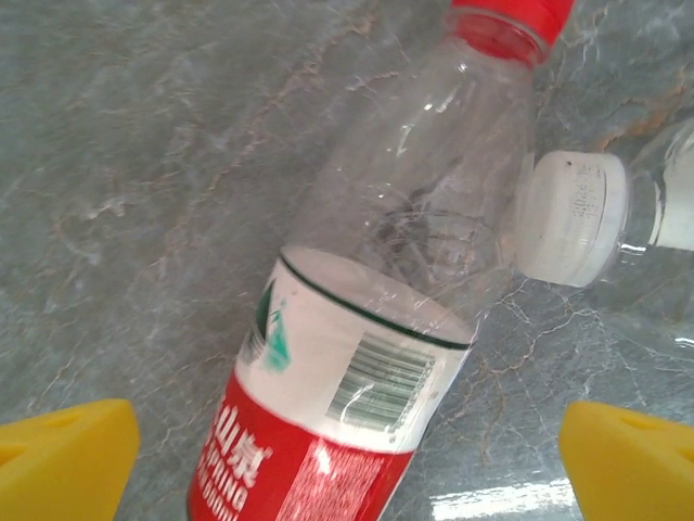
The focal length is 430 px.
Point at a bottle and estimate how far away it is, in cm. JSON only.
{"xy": [388, 276], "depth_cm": 10.9}
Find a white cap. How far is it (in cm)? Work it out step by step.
Pixel: (575, 195)
Edges: (565, 284), (578, 154)
Size in pixels = sqrt((578 - 565)**2 + (284 - 154)**2) = 131 px
Real size ~ 3.7 cm
Distance from the camera = focal length * real size / size in pixels = 430 * 3.7 / 131 = 12.1 cm
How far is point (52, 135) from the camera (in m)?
0.184
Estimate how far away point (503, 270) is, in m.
0.159
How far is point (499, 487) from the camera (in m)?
0.168
